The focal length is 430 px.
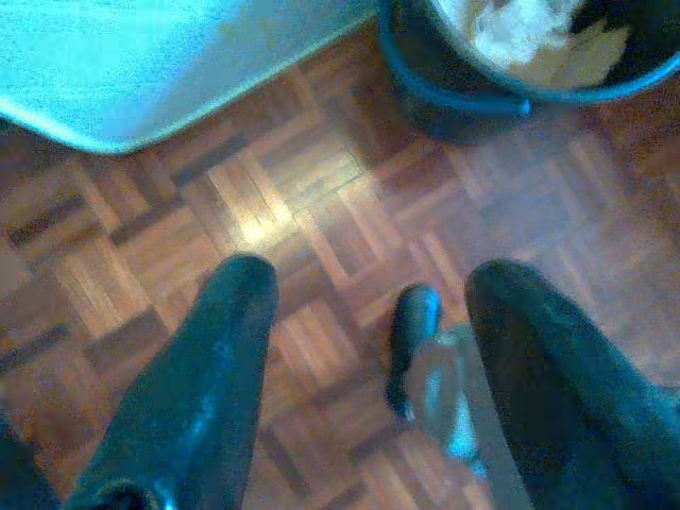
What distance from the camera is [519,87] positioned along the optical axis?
351mm

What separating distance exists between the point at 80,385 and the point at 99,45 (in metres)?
0.48

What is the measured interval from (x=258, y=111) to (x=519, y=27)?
358 mm

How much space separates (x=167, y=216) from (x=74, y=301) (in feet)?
0.60

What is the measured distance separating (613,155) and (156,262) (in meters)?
0.71

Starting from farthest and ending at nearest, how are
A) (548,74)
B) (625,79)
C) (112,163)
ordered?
(112,163) > (548,74) > (625,79)

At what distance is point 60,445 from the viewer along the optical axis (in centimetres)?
62.2

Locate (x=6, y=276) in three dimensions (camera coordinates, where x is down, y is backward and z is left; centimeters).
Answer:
(3.4, -62.5, 48.8)

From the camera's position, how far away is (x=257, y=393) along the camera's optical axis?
0.09 m

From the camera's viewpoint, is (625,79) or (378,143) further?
(378,143)

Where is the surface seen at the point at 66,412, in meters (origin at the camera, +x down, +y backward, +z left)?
(0.233, -0.623, 0.401)

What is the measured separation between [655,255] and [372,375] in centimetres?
46.9

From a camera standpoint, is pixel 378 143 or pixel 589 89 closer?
pixel 589 89

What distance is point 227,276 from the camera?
87 millimetres

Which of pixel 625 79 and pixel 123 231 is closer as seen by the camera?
pixel 625 79

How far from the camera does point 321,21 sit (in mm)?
548

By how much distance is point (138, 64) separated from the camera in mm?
422

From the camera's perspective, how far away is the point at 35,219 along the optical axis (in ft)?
2.05

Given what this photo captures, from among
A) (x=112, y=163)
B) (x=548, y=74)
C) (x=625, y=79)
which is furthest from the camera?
(x=112, y=163)

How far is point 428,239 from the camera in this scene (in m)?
0.64

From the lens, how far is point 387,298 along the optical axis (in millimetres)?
636

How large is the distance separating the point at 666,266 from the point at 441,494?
48.5 cm

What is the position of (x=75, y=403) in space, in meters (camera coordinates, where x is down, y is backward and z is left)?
(0.219, -0.623, 0.387)
